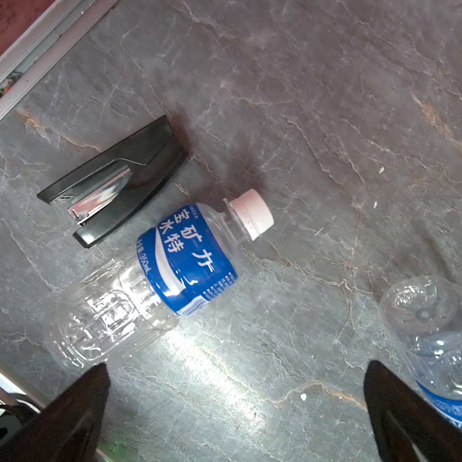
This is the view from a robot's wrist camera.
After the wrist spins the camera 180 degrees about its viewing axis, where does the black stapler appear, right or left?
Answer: Right
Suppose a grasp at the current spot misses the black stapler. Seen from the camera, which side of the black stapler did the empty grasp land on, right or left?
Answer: Right
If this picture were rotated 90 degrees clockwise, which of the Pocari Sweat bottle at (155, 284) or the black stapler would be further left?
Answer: The Pocari Sweat bottle
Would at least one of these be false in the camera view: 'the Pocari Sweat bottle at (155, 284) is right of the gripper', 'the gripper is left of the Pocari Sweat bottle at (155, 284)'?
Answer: Yes
